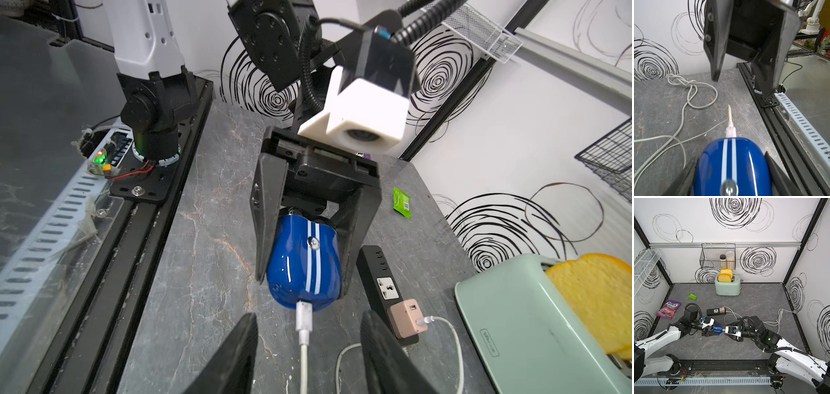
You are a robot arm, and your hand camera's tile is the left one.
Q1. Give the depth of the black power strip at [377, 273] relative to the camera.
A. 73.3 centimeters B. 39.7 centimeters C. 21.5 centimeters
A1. B

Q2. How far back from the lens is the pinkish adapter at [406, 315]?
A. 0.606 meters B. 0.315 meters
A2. B

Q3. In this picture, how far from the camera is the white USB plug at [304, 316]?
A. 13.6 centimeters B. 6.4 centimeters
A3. A

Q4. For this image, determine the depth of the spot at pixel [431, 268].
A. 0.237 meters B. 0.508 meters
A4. B

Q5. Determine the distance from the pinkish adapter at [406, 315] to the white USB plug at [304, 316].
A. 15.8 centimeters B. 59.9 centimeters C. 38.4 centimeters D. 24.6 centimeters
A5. D

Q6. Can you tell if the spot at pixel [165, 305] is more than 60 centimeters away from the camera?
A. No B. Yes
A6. A

